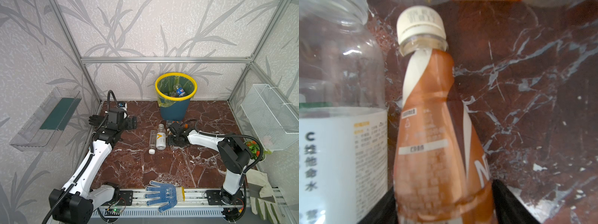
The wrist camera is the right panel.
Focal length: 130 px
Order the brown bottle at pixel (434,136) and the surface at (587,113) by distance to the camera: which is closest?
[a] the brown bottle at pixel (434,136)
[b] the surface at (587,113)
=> [a]
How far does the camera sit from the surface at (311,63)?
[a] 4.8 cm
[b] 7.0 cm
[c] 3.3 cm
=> [b]
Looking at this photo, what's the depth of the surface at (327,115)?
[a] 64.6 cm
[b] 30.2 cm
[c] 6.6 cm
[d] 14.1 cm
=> [c]
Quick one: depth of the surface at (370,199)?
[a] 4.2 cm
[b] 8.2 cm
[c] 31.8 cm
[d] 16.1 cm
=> [b]
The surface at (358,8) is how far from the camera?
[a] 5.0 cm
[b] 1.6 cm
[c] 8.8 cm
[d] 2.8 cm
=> [c]
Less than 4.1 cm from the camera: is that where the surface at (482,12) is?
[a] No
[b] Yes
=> [a]
